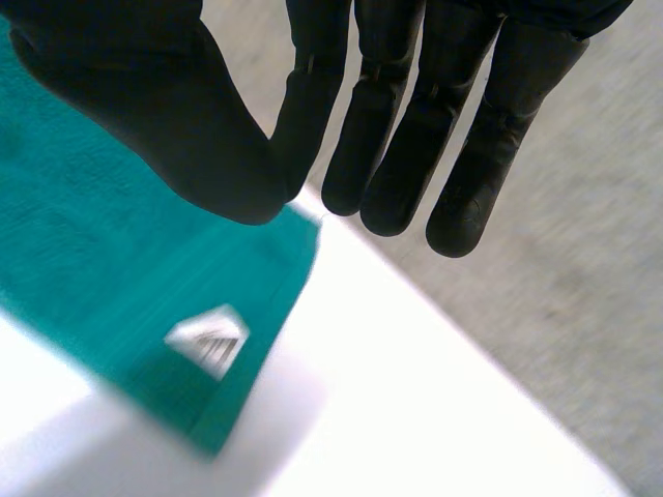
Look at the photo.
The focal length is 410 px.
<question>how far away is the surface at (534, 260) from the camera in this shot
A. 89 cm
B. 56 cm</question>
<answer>B. 56 cm</answer>
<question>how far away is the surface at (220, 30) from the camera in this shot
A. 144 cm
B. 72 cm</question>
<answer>B. 72 cm</answer>
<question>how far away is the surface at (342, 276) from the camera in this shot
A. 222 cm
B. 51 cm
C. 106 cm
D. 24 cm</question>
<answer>B. 51 cm</answer>
